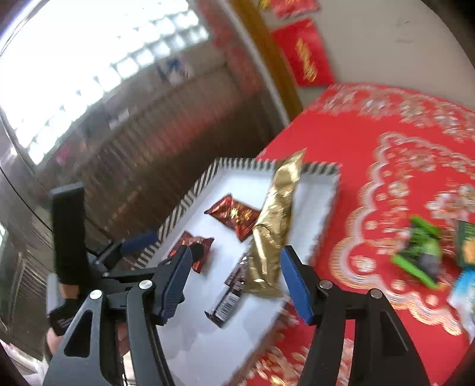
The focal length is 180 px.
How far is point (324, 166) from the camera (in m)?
0.205
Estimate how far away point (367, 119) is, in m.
0.275
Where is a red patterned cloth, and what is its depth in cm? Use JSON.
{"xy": [371, 142], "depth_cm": 23.4}
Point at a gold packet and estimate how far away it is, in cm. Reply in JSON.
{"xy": [273, 226], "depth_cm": 18.5}
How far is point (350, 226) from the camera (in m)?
0.177
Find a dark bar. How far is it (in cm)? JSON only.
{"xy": [234, 285], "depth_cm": 18.7}
